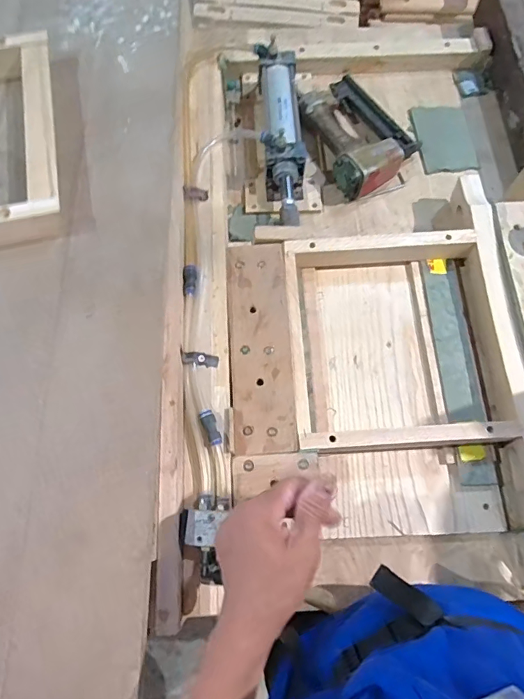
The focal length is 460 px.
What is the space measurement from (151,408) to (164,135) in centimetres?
36.0

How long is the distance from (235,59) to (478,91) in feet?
1.449

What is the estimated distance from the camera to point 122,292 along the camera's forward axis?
506 mm

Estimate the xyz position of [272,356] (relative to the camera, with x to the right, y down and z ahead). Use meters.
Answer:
(0.013, 0.008, 0.577)

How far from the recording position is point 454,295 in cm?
65.7

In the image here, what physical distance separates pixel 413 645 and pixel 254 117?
2.591ft

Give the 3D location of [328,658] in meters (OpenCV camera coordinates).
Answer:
(0.061, 0.283, 0.417)

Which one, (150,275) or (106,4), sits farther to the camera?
(106,4)

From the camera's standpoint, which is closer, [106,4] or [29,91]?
[29,91]

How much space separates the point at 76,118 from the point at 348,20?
1247mm

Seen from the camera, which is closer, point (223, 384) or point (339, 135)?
point (223, 384)

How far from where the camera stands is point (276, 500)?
0.393 metres

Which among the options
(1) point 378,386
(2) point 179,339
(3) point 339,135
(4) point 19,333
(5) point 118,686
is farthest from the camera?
(3) point 339,135

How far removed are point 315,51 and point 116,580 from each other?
0.870 metres

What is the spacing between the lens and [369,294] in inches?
26.45

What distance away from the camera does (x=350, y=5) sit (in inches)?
58.01

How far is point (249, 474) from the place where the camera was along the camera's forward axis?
20.44 inches

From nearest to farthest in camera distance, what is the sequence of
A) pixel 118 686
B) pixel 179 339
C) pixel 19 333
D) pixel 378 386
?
1. pixel 118 686
2. pixel 19 333
3. pixel 179 339
4. pixel 378 386

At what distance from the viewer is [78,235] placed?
54.0 centimetres

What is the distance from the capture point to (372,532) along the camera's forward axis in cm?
56.3

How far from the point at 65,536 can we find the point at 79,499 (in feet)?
0.114

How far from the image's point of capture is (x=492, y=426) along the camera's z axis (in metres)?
0.550

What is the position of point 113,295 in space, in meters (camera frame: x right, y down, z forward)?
(-0.165, -0.060, 0.507)
